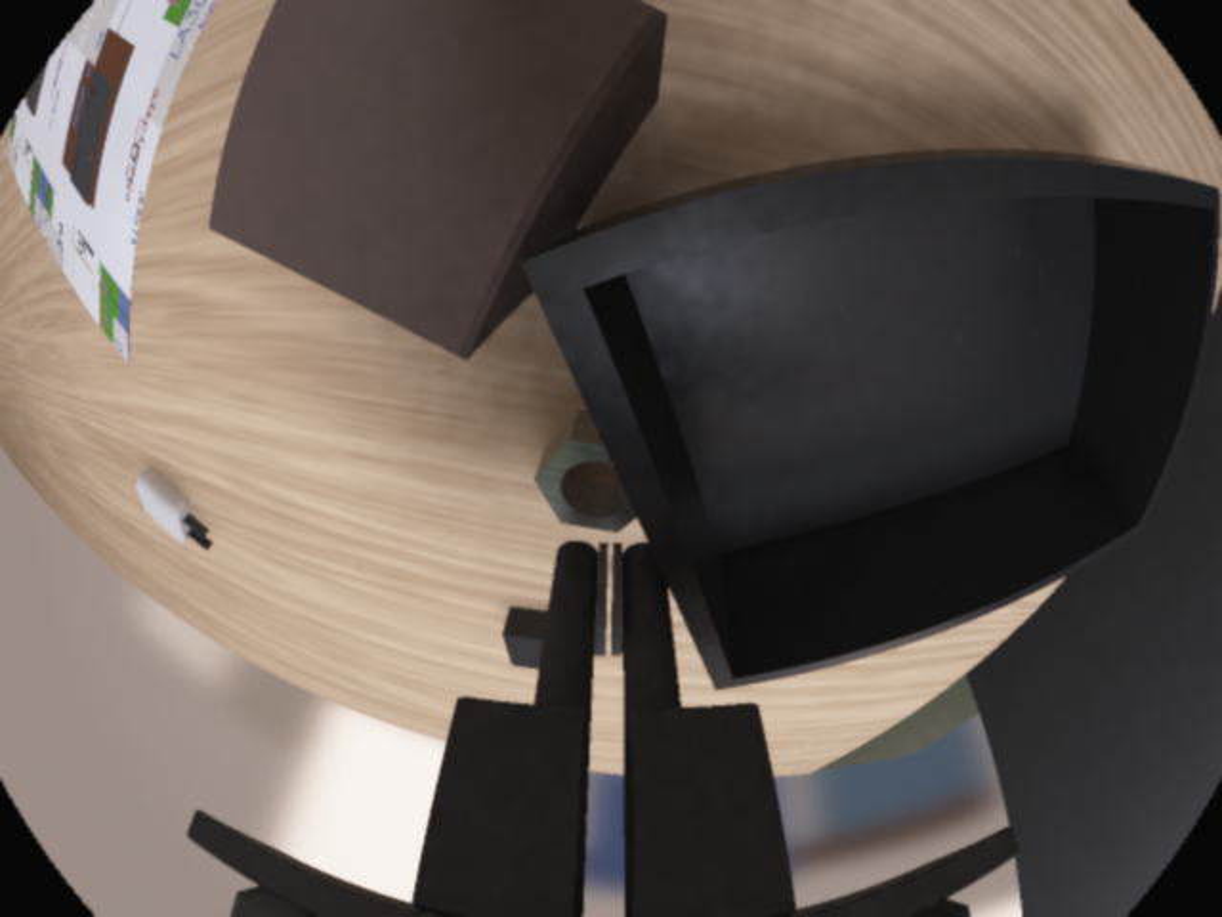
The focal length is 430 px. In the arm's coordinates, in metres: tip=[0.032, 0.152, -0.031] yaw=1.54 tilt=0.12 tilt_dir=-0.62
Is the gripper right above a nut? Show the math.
Nut: pixel (575, 488)
Where the gripper would land: (616, 500)
Gap right in the picture ≈ -0.010 m
Gap up in the picture ≈ 0.008 m
Picture right, in the arm's axes = (cos(yaw), sin(yaw)) = (cos(1.54), sin(1.54)) = (0.031, 1.000)
Picture up, in the arm's axes = (-sin(yaw), cos(yaw)) = (-1.000, 0.031)
Move = gap right × picture right + gap up × picture up = -0.010 × (0.031, 1.000) + 0.008 × (-1.000, 0.031) = (-0.008, -0.010) m
Goal = tip + move = (0.032, 0.152) + (-0.008, -0.010) = (0.024, 0.142) m
Distance to move = √((-0.008)² + (-0.010)²) = 0.013 m
Lined up (within 0.02 m)? 0.013 < 0.02, so yes
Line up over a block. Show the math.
Block: pixel (524, 637)
Where the gripper would land: (616, 500)
Gap right in the picture ≈ -0.030 m
Gap up in the picture ≈ -0.058 m
Picture right, in the arm's axes = (cos(yaw), sin(yaw)) = (cos(1.54), sin(1.54)) = (0.031, 1.000)
Picture up, in the arm's axes = (-sin(yaw), cos(yaw)) = (-1.000, 0.031)
Move = gap right × picture right + gap up × picture up = -0.030 × (0.031, 1.000) + (-0.058) × (-1.000, 0.031) = (0.057, -0.032) m
Goal = tip + move = (0.032, 0.152) + (0.057, -0.032) = (0.089, 0.120) m
Distance to move = √(0.057² + (-0.032)²) = 0.065 m
Lined up before moving (within 0.02 m)? 0.065 ≥ 0.02, so no
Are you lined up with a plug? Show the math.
Plug: pixel (170, 509)
Where the gripper would land: (616, 500)
Gap right in the picture ≈ -0.225 m
Gap up in the picture ≈ -0.025 m
Picture right, in the arm's axes = (cos(yaw), sin(yaw)) = (cos(1.54), sin(1.54)) = (0.031, 1.000)
Picture up, in the arm's axes = (-sin(yaw), cos(yaw)) = (-1.000, 0.031)
Move = gap right × picture right + gap up × picture up = -0.225 × (0.031, 1.000) + (-0.025) × (-1.000, 0.031) = (0.018, -0.226) m
Goal = tip + move = (0.032, 0.152) + (0.018, -0.226) = (0.050, -0.074) m
Distance to move = √(0.018² + (-0.226)²) = 0.227 m
Lined up (within 0.02 m)? 0.227 ≥ 0.02, so no
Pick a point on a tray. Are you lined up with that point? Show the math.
Tray: pixel (886, 384)
Where the gripper would land: (616, 500)
Gap right in the picture ≈ 0.065 m
Gap up in the picture ≈ 0.043 m
Picture right, in the arm's axes = (cos(yaw), sin(yaw)) = (cos(1.54), sin(1.54)) = (0.031, 1.000)
Picture up, in the arm's axes = (-sin(yaw), cos(yaw)) = (-1.000, 0.031)
Move = gap right × picture right + gap up × picture up = 0.065 × (0.031, 1.000) + 0.043 × (-1.000, 0.031) = (-0.041, 0.066) m
Goal = tip + move = (0.032, 0.152) + (-0.041, 0.066) = (-0.009, 0.218) m
Distance to move = √((-0.041)² + 0.066²) = 0.078 m
Lined up (within 0.02 m)? 0.078 ≥ 0.02, so no
